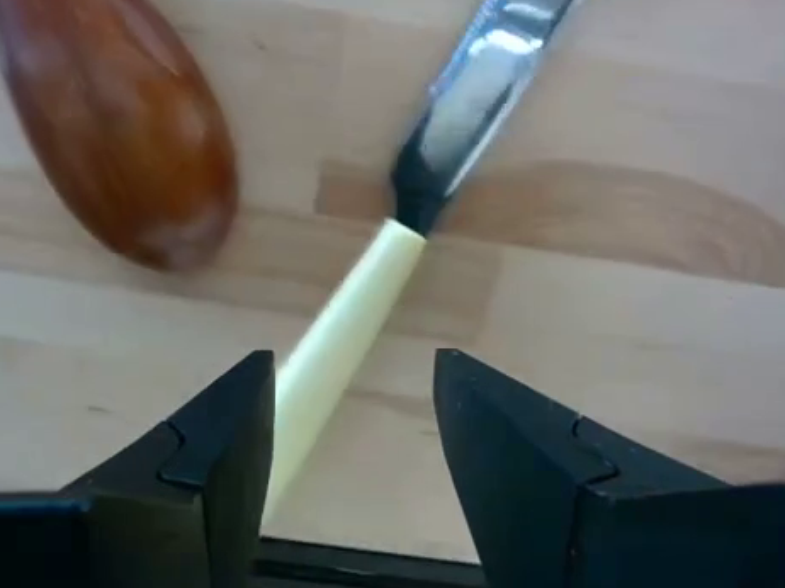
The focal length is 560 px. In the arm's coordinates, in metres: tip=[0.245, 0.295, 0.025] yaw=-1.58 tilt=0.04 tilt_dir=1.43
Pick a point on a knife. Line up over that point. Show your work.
Knife: pixel (410, 221)
Going straight down, the gripper lands at: (361, 328)
Error right in the image ~ 0.010 m
Error up in the image ~ 0.025 m
Image right, in the arm's axes = (cos(yaw), sin(yaw)) = (cos(-1.58), sin(-1.58)) = (-0.009, -1.000)
Image up, in the arm's axes = (-sin(yaw), cos(yaw)) = (1.000, -0.009)
Move = error right * image right + error up * image up = 0.010 * (-0.009, -1.000) + 0.025 * (1.000, -0.009) = (0.025, -0.010) m
Goal = tip + move = (0.245, 0.295) + (0.025, -0.010) = (0.270, 0.285) m
Distance to move = sqrt(0.025**2 + (-0.010)**2) = 0.027 m
Lined up already (within 0.02 m)? 0.027 >= 0.02, so no
